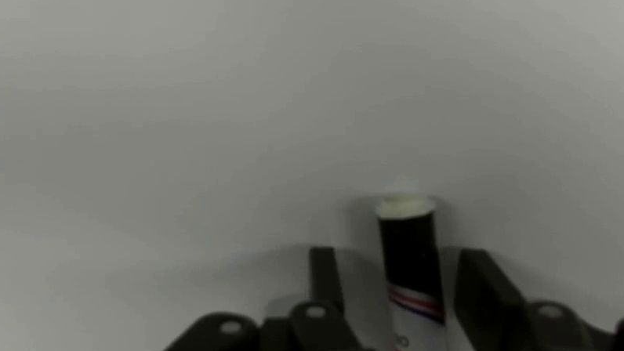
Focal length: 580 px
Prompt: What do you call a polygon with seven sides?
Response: A heptagon

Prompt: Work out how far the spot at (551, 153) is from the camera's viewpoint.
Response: 16.9 cm

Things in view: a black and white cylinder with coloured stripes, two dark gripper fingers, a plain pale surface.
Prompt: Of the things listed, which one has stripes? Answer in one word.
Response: Cylinder

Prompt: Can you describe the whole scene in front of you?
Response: My dark gripper fingers are on either side of an upright-looking cylinder with a pale end, a black section and a white section with thin coloured stripes. Behind it is a plain greyish-white surface. The picture is rather dim and blurry.

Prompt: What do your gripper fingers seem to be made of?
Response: They seem to be made of dark plastic, though the picture is too blurry to be certain.

